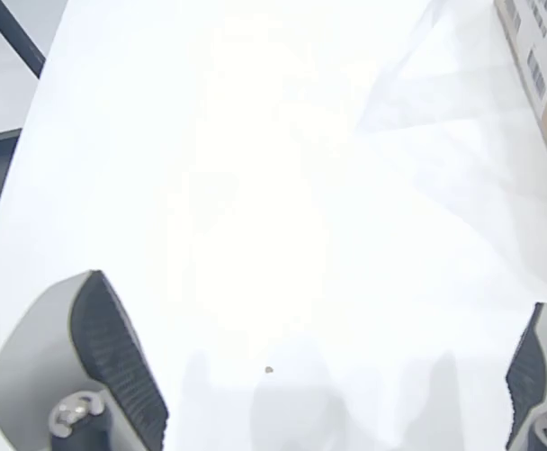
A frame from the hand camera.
Input: Along the viewing direction, how far away is the point at [532, 110]?
1. 49.2 cm
2. 24.1 cm
Output: 2
Input: Along the viewing direction, how far away is the point at [49, 228]?
1. 13.3 cm
2. 27.1 cm
3. 55.1 cm
Output: 2
Input: Along the viewing direction, how far away is the point at [497, 169]?
1. 22.4 cm
2. 15.1 cm
Output: 1
Input: Along the viewing direction, how far away is the point at [296, 205]?
1. 24.0 cm
2. 90.3 cm
3. 46.5 cm
Output: 1
Input: Along the viewing direction, how far away is the point at [76, 42]?
1. 21.7 cm
2. 37.4 cm
3. 64.4 cm
4. 12.6 cm
Output: 2
Input: Along the viewing direction, how far away is the point at [479, 155]?
1. 48.6 cm
2. 23.2 cm
Output: 2
Input: Give the depth of the point at [392, 255] relative to the camera.
1. 11.2 cm
2. 21.0 cm
Output: 2
